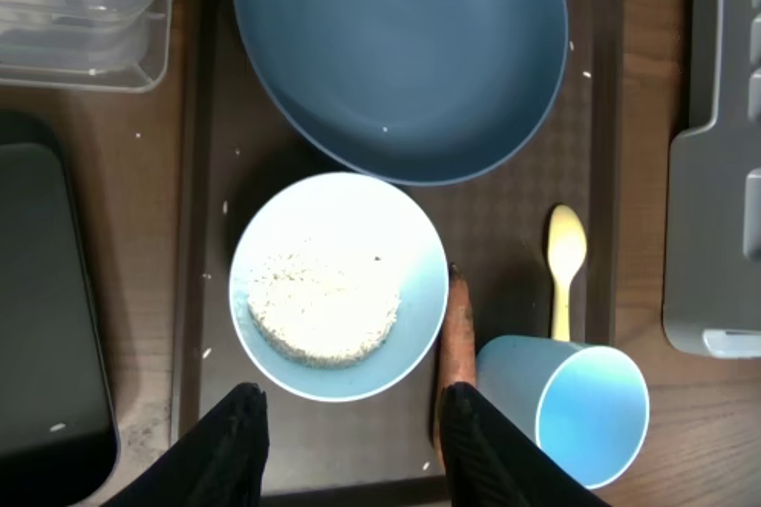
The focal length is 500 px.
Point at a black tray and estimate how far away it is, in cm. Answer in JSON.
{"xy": [351, 458], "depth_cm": 31.0}
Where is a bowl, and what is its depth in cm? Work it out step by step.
Position in the image: (340, 210)
Endpoints: (339, 173), (339, 400)
Span in pixels = 400 - 173 = 227 px
Real span: about 11.9 cm
Depth = focal length * real span / span in pixels = 500 * 11.9 / 227 = 26.2 cm
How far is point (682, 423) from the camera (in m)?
0.397
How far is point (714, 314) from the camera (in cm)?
35.2
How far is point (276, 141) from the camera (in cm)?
29.6
